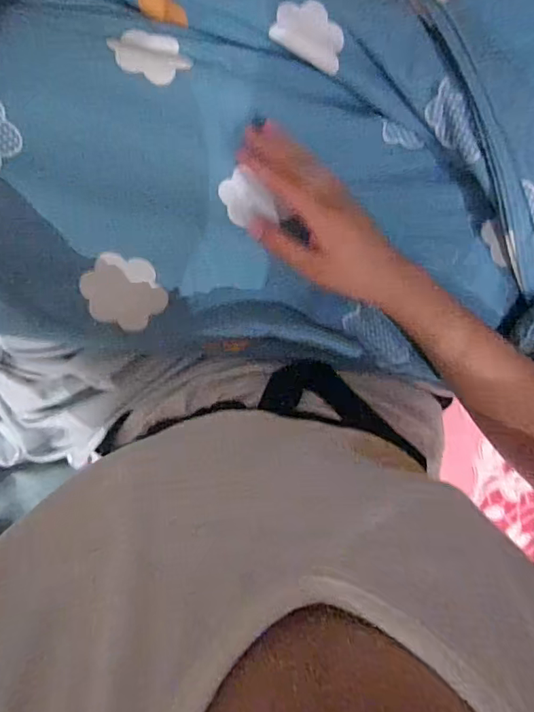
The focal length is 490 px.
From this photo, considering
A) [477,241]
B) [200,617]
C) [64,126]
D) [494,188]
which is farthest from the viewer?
[477,241]

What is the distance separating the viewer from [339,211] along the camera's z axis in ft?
1.217

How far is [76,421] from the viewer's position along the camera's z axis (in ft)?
1.494

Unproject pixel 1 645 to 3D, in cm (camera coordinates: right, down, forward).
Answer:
(-9.2, 9.2, 18.7)

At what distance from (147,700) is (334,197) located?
0.312 m

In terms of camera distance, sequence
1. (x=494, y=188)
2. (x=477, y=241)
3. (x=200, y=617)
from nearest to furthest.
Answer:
(x=200, y=617) → (x=494, y=188) → (x=477, y=241)

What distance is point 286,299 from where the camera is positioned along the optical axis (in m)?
0.431

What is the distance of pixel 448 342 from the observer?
383mm

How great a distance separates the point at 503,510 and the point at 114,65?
67.2cm

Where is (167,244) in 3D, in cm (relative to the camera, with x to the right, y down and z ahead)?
(-8.4, -10.0, 39.2)

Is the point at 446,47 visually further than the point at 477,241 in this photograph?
No

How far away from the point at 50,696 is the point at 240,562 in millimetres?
80

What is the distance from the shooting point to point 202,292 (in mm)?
414

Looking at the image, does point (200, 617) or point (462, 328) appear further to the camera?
point (462, 328)

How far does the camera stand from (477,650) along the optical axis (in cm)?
22.2

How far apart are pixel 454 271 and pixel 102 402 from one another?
13.42 inches

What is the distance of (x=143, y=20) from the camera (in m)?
0.372

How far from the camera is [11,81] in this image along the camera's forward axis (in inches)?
12.27

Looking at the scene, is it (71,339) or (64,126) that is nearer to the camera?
(64,126)

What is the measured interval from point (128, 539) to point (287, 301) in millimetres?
252

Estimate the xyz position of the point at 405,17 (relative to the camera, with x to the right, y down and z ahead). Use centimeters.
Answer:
(11.5, -28.6, 36.5)

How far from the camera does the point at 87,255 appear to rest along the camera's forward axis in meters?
0.373

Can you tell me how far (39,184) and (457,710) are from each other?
372mm
